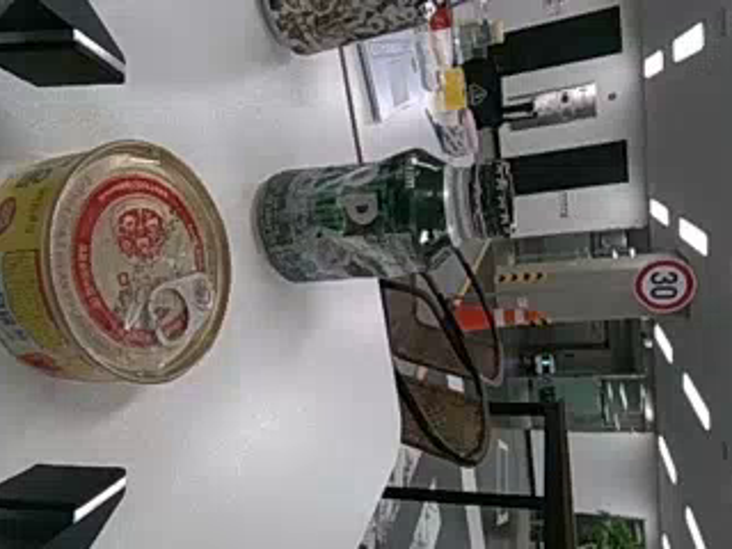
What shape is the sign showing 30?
The sign is round.

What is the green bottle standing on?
A white table

quick q: pixel (369,490) farther from cam than the white table near (268,412)? Write 1 for yes and 0 for no.
1

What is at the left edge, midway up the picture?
It is a yellow can with a pull-tab lid.

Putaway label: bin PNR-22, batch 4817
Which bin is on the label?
PNR-22

